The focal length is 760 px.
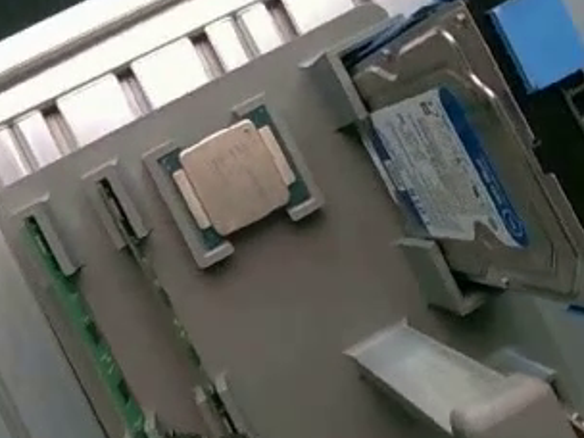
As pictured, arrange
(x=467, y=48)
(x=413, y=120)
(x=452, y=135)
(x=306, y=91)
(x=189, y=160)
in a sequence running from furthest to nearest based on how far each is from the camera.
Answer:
(x=306, y=91)
(x=189, y=160)
(x=413, y=120)
(x=452, y=135)
(x=467, y=48)

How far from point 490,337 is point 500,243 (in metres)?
0.115

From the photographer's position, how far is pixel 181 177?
0.338m

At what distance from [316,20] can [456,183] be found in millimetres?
127

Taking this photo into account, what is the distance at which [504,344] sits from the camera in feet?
1.251

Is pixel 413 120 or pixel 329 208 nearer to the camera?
pixel 413 120

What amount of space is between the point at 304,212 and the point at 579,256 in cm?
14.0

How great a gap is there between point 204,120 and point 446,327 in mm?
150

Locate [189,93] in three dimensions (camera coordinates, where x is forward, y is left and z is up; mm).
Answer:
(352, 48, 59)

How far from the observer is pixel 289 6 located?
1.200 ft

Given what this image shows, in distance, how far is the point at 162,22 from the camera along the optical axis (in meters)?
0.357

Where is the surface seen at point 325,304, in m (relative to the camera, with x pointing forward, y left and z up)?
(0.364, -0.015, -0.040)

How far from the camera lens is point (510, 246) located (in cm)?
27.3

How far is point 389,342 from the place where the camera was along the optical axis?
1.178ft

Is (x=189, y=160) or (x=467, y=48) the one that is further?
(x=189, y=160)

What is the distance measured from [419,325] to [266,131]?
0.118 metres

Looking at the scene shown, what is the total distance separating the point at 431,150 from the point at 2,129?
196 millimetres

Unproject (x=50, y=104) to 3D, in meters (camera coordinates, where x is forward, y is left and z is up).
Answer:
(0.349, 0.115, 0.055)

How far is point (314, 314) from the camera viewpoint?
1.192ft

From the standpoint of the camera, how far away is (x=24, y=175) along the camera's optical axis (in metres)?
0.345

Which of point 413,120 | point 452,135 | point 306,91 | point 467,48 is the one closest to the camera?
point 467,48

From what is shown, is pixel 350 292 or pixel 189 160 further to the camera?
pixel 350 292

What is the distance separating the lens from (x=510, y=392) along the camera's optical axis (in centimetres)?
23.8
